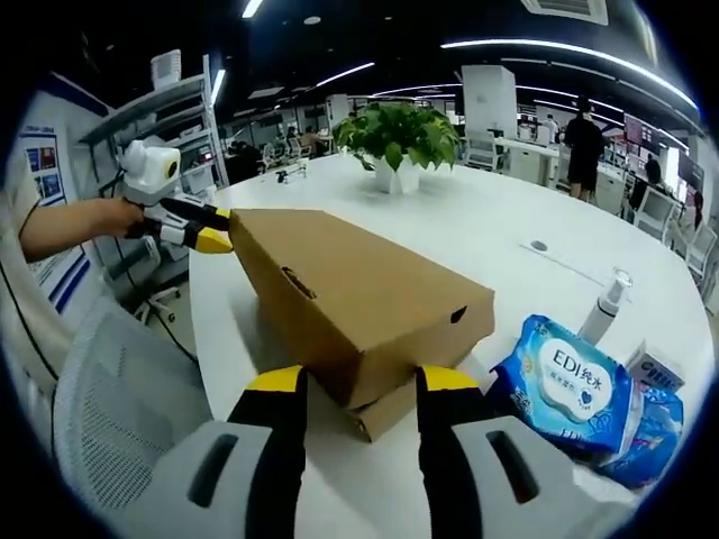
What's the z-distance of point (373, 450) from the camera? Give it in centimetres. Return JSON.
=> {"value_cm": 16.2}
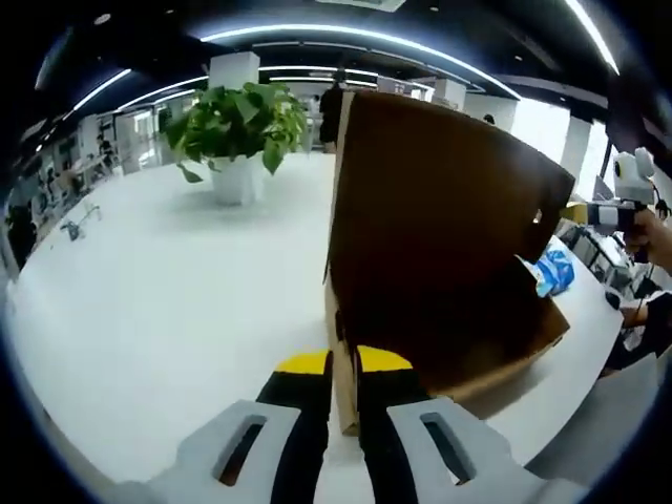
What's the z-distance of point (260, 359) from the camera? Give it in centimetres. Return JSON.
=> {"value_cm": 21.4}
